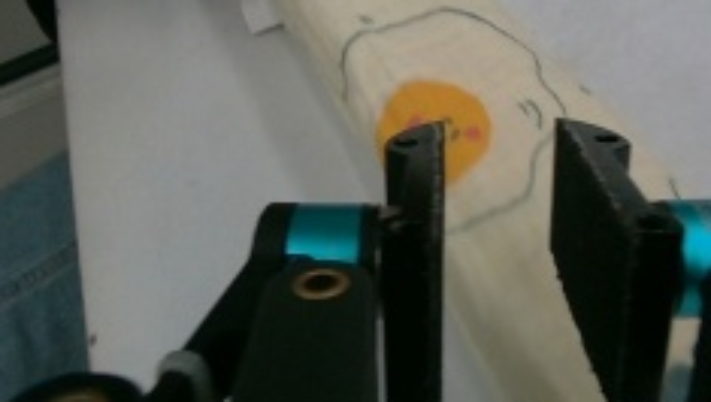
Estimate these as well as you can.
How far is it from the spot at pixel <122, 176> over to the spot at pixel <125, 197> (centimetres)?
1.1 cm
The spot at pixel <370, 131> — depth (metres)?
0.205 m
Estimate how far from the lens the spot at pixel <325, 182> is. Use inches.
8.9 in
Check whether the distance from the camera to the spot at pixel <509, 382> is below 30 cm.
yes
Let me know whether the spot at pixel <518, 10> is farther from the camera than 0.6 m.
no
